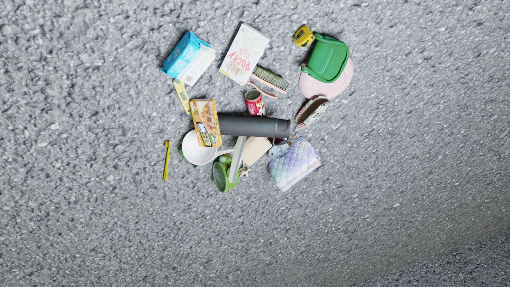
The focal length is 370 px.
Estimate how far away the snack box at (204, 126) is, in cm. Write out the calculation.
Edges: (201, 99), (211, 147)
True size across the line of sight ~ 15.1 cm
Size in the image = sqrt((211 - 201)**2 + (147 - 99)**2) = 49 px
Distance from the camera = focal length * true size / size in the image = 370 * 15.1 / 49 = 114.0 cm
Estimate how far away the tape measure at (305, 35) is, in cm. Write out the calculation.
Edges: (295, 43), (310, 30)
True size across the line of sight ~ 5.9 cm
Size in the image = sqrt((310 - 295)**2 + (43 - 30)**2) = 20 px
Distance from the camera = focal length * true size / size in the image = 370 * 5.9 / 20 = 109.2 cm
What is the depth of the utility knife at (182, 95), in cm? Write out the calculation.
Edges: (175, 78), (191, 117)
True size across the line of sight ~ 12.6 cm
Size in the image = sqrt((191 - 175)**2 + (117 - 78)**2) = 42 px
Distance from the camera = focal length * true size / size in the image = 370 * 12.6 / 42 = 111.0 cm
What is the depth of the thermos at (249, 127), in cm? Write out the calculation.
Edges: (218, 123), (290, 129)
True size across the line of sight ~ 22.8 cm
Size in the image = sqrt((290 - 218)**2 + (129 - 123)**2) = 72 px
Distance from the camera = focal length * true size / size in the image = 370 * 22.8 / 72 = 117.2 cm
